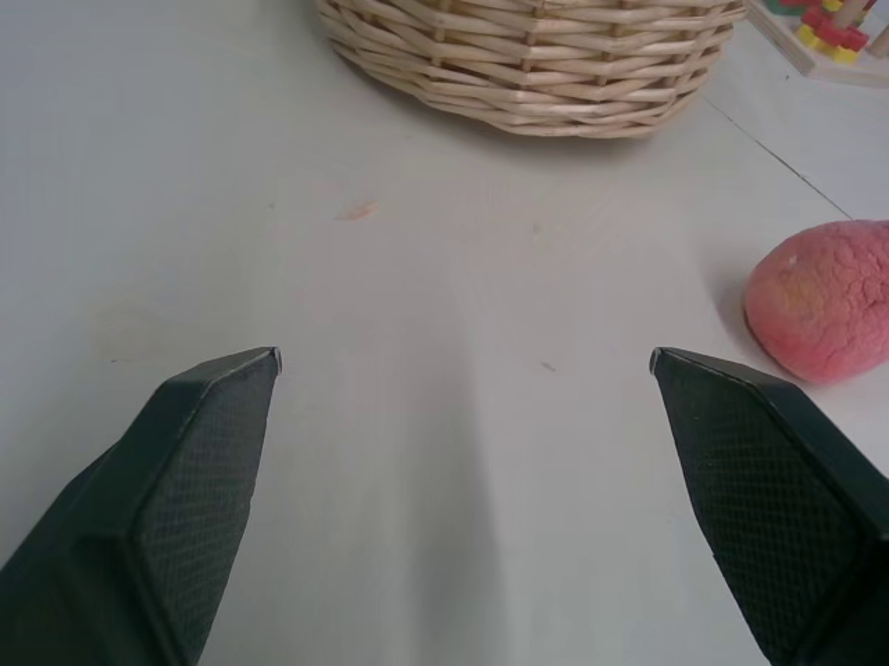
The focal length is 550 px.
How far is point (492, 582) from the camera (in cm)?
14.1
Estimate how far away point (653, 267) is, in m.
0.236
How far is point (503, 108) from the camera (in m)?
0.218
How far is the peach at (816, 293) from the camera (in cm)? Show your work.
Real span ≈ 5.9 cm
Edges: (816, 226), (816, 385)
Span in pixels = 385 − 226 = 159 px
Depth = focal length × real span / span in pixels = 550 × 5.9 / 159 = 20.4 cm
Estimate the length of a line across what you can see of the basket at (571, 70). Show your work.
Real span ≈ 15.4 cm
Edges: (361, 70), (709, 70)
Span in pixels = 709 − 361 = 348 px
